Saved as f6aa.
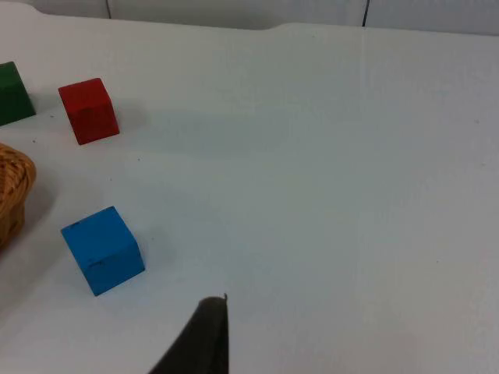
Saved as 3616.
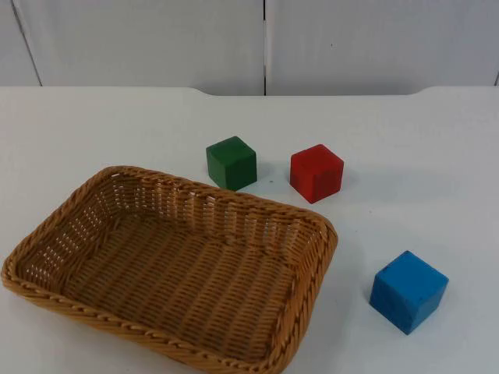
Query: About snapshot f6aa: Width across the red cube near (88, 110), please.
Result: 4.9 cm
